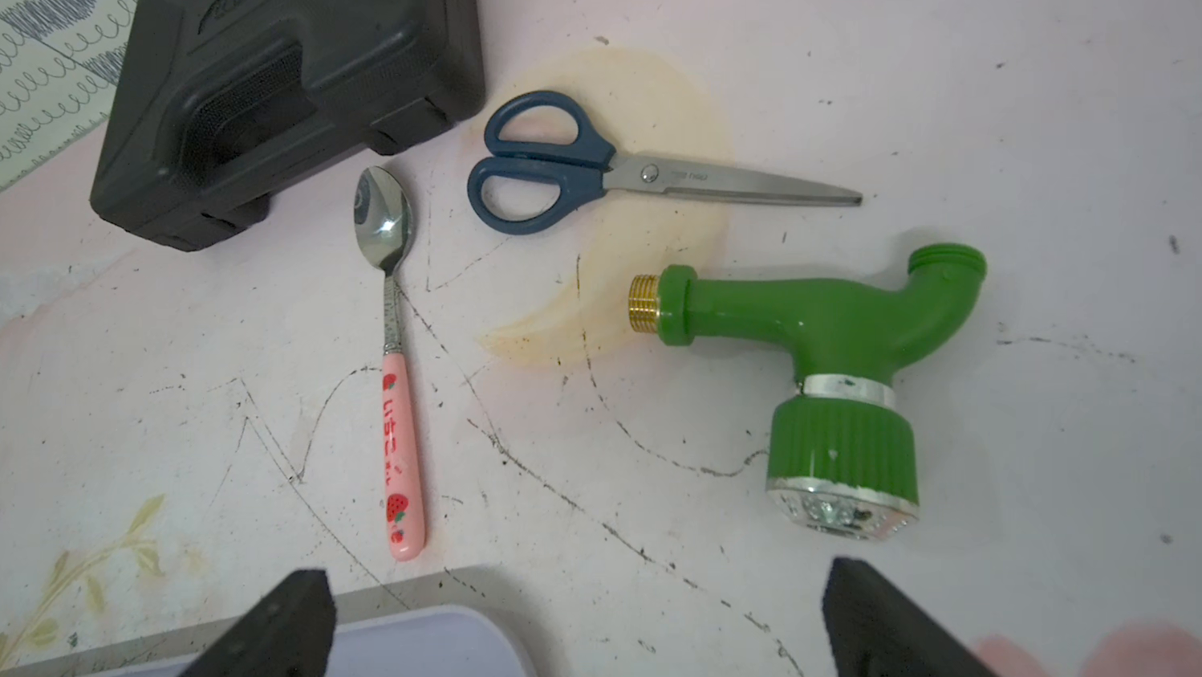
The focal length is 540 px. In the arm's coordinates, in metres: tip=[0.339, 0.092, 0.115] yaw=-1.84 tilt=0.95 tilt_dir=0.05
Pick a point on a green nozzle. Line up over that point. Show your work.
Green nozzle: at (834, 347)
Where the gripper would land: (694, 573)
Offset right in the picture: about 0.052 m
Offset up in the picture: about 0.059 m
Picture right, in the arm's axes = (cos(yaw), sin(yaw)) = (cos(-1.84), sin(-1.84)) = (-0.266, -0.964)
Picture up, in the arm's axes = (-sin(yaw), cos(yaw)) = (0.964, -0.266)
Move = offset right * picture right + offset up * picture up = 0.052 * (-0.266, -0.964) + 0.059 * (0.964, -0.266) = (0.043, -0.066) m
New position = tip + move = (0.339, 0.092) + (0.043, -0.066) = (0.382, 0.026) m
Length of the move = sqrt(0.043^2 + (-0.066)^2) = 0.079 m
Lined up before the move (within 0.02 m)? 0.079 >= 0.02, so no
